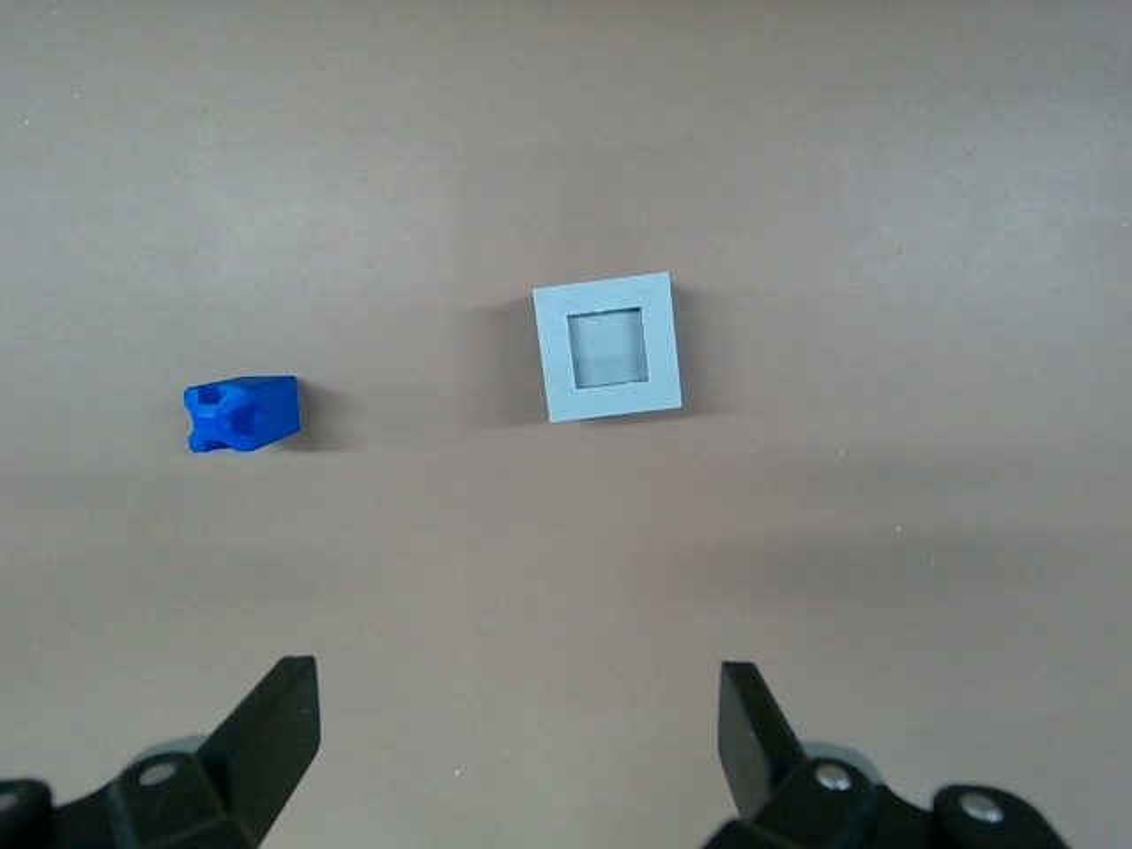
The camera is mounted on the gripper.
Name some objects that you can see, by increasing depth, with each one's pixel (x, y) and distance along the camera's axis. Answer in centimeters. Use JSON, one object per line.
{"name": "blue plastic block", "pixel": [609, 347], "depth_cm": 46.0}
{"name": "blue plastic block", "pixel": [239, 413], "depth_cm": 46.5}

